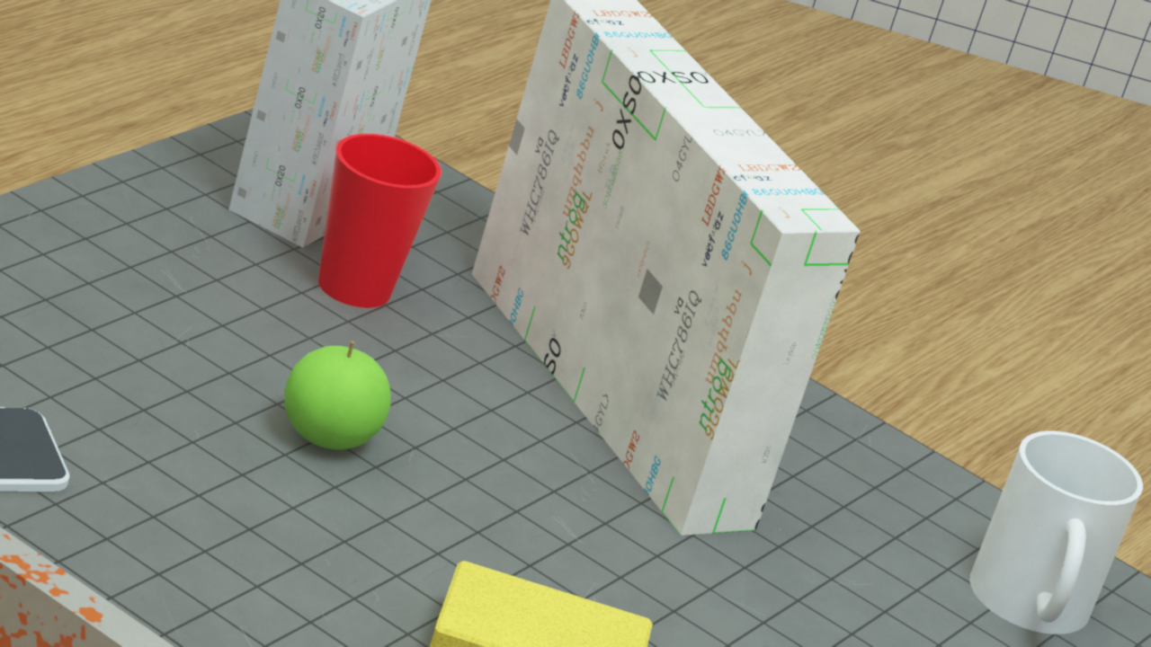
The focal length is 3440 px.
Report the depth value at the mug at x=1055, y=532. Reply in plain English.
Roughly 202 cm from the viewpoint.
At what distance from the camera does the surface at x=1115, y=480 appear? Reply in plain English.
Close to 207 cm.
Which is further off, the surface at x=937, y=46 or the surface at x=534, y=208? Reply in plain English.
The surface at x=937, y=46.
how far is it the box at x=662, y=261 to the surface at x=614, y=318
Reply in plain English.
I'd say 7 cm.
